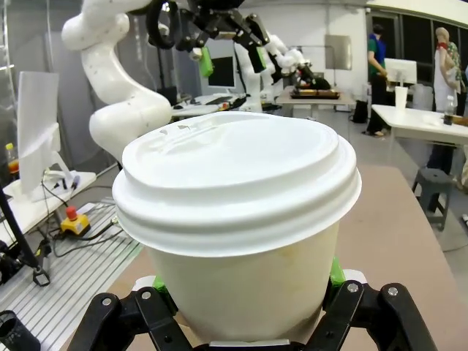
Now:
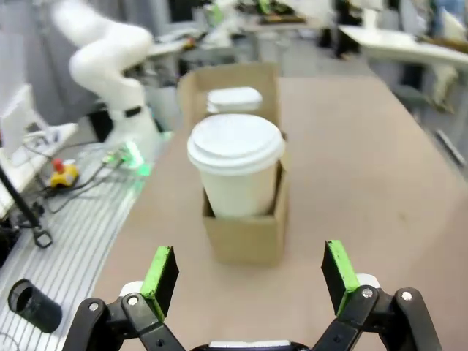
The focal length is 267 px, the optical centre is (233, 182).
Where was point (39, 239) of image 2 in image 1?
[37, 277]
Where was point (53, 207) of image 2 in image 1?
[59, 250]
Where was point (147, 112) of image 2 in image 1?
hidden
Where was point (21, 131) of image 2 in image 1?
[40, 171]
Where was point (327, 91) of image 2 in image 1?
hidden
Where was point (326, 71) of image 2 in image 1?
[357, 147]
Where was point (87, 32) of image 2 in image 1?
[111, 92]
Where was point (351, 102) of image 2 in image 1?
[363, 194]
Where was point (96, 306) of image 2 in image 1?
on the gripper
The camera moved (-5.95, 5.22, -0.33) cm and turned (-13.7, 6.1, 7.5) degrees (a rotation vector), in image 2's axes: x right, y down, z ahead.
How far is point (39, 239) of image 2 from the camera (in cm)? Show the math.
In image 1: (37, 277)
Lens distortion: too large to triangulate
Depth by eye ≈ 56.7 cm
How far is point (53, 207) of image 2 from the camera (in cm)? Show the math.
In image 1: (59, 250)
Lens distortion: too large to triangulate
Depth by eye ≈ 71.4 cm
